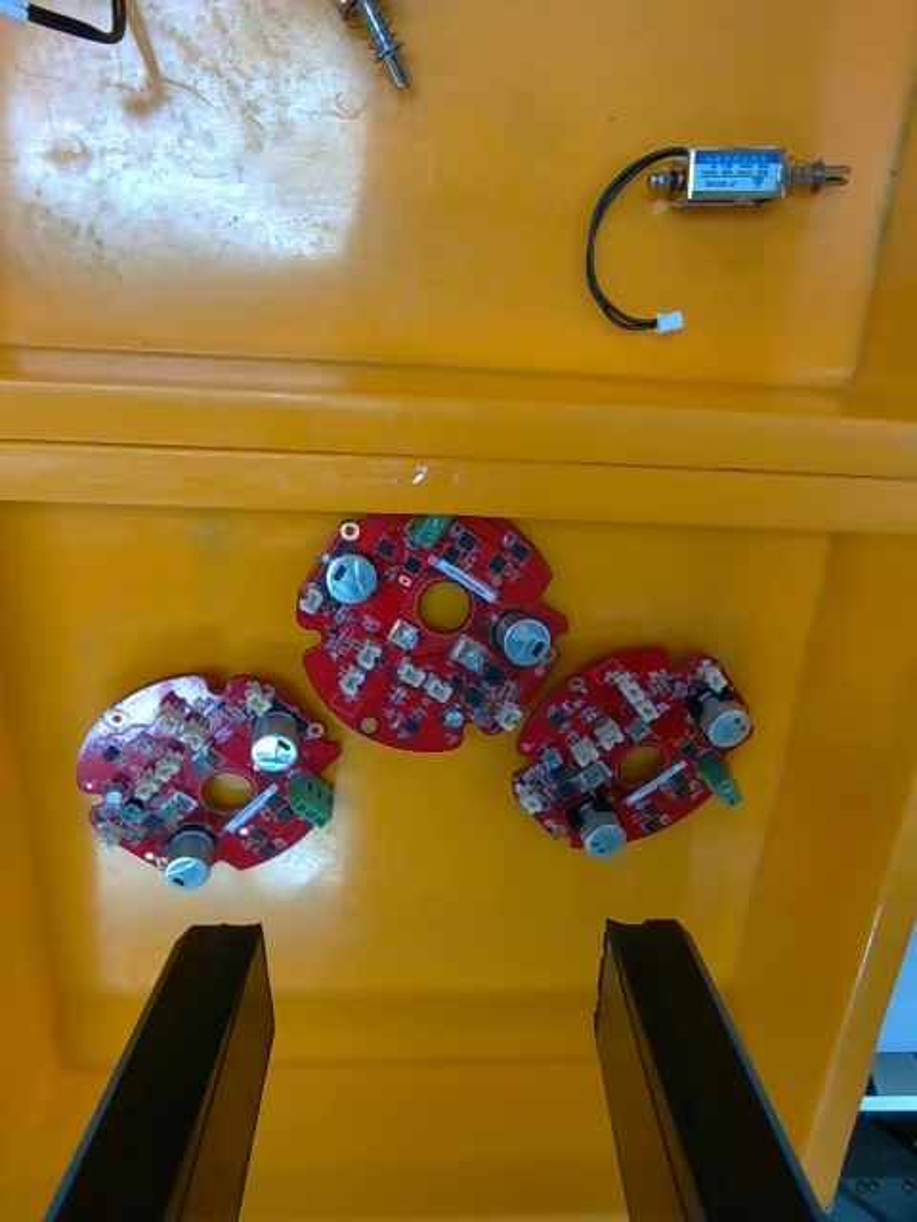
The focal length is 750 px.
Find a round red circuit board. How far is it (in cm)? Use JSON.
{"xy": [377, 659], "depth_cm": 26.2}
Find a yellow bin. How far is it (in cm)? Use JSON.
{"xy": [224, 291], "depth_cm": 23.5}
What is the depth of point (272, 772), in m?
0.28
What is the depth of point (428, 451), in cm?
19.0
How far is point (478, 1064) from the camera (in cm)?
34.5
